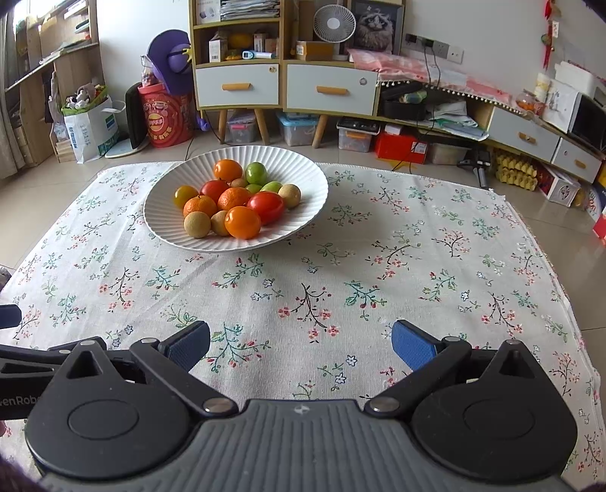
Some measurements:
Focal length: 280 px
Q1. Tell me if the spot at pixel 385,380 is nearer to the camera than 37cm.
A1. yep

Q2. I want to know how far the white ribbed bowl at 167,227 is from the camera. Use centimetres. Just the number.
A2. 26.3

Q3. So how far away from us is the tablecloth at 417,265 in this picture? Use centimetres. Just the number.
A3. 27.8

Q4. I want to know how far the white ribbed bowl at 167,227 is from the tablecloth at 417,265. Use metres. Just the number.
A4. 0.261

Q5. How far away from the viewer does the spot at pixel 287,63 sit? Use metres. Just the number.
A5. 0.902

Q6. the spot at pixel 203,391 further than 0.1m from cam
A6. nope

